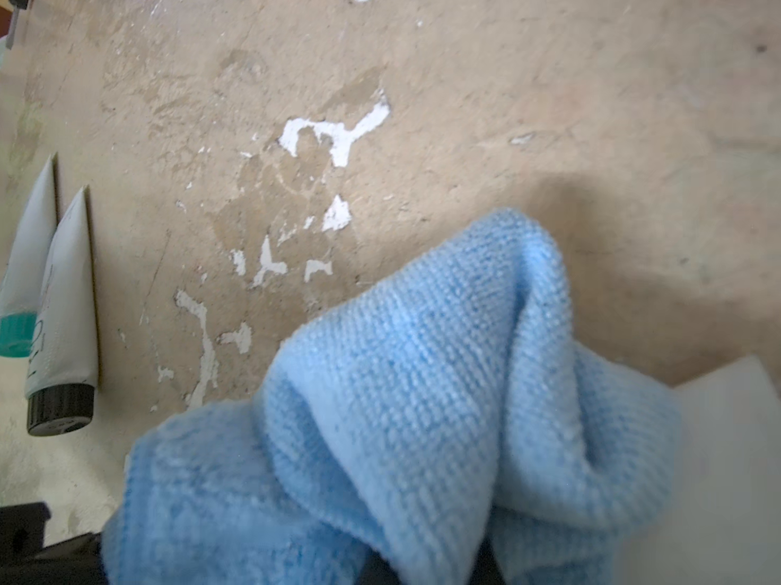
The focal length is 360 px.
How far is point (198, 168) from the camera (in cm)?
20.3
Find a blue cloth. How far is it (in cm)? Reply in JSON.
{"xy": [468, 393], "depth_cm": 6.8}
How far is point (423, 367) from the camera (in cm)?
7.0
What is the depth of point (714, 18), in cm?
9.5
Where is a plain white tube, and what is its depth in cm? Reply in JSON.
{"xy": [16, 310], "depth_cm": 24.5}
